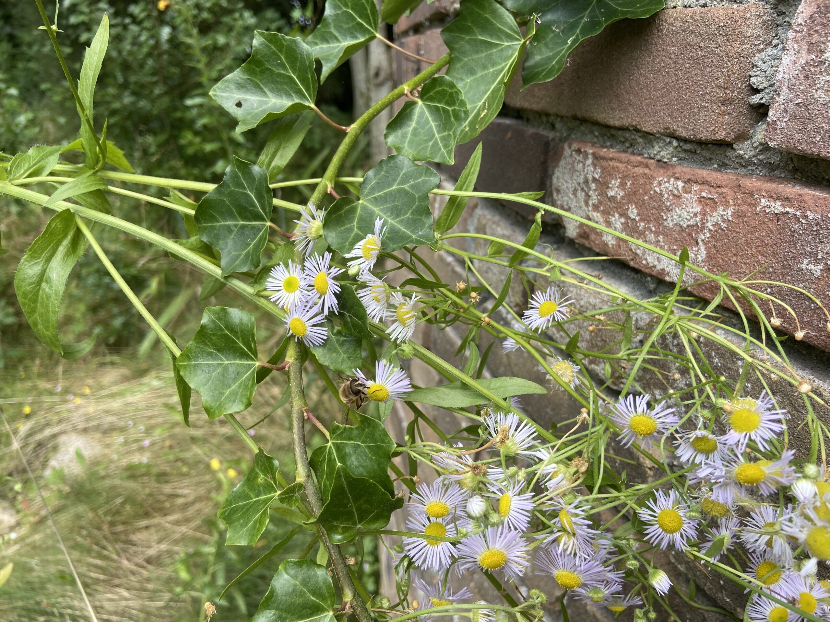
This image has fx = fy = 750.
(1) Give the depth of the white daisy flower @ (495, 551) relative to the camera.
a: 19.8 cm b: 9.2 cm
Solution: a: 19.8 cm
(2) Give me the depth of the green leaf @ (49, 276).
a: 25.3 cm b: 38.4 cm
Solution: a: 25.3 cm
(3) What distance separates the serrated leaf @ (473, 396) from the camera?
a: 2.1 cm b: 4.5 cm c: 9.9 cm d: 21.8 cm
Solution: d: 21.8 cm
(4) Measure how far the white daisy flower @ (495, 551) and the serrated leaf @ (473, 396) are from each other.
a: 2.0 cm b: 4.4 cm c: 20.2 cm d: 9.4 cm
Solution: b: 4.4 cm
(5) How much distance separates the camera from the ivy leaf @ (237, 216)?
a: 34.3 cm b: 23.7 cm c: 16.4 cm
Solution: b: 23.7 cm
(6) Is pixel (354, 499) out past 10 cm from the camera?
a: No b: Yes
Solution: b: Yes
